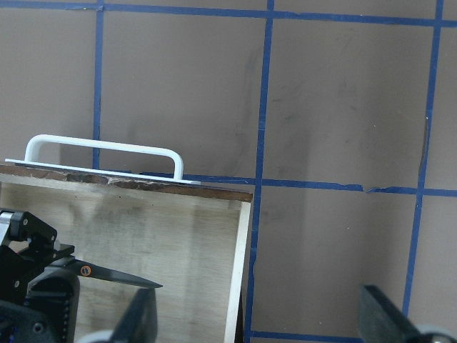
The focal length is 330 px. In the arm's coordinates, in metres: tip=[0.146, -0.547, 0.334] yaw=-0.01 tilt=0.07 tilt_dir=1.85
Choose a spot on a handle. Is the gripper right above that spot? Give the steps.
Handle: at (33, 146)
Going straight down, the gripper lands at: (246, 223)
Gap right in the picture ≈ -0.219 m
Gap up in the picture ≈ 0.085 m
Picture right, in the arm's axes = (cos(yaw), sin(yaw)) = (cos(-0.01), sin(-0.01)) = (1.000, -0.010)
Picture up, in the arm's axes = (-sin(yaw), cos(yaw)) = (0.010, 1.000)
Move = gap right × picture right + gap up × picture up = -0.219 × (1.000, -0.010) + 0.085 × (0.010, 1.000) = (-0.218, 0.087) m
Goal = tip + move = (0.146, -0.547) + (-0.218, 0.087) = (-0.072, -0.460) m
Length of the move = √((-0.218)² + 0.087²) = 0.235 m
Lined up (within 0.02 m)? 0.235 ≥ 0.02, so no
